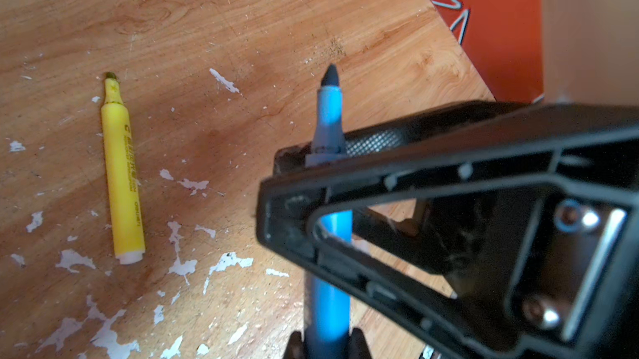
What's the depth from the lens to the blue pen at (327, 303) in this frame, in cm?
Looks like 8.3cm.
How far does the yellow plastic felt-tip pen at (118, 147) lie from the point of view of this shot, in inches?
7.2in or so.
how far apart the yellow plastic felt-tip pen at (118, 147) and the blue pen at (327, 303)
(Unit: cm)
My estimate is 17.5cm.
